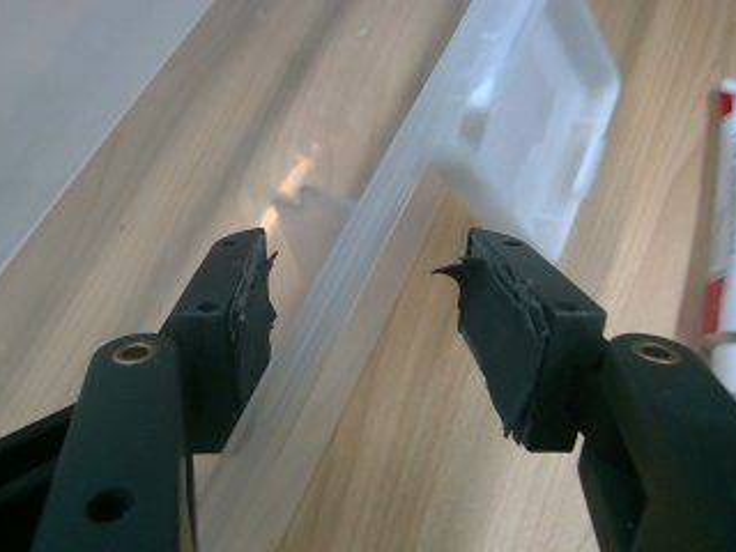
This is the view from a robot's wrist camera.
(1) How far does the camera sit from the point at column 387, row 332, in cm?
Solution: About 18.0 centimetres from the camera.
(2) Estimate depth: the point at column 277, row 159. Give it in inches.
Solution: About 8.3 inches from the camera.
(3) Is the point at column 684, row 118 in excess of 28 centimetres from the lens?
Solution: no
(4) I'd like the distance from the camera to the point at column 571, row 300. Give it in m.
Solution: I'd say 0.082 metres.
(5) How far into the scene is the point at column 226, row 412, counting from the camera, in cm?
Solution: Looks like 8.0 centimetres.
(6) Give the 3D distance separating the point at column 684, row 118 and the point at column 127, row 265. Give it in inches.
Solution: 9.2 inches or so.
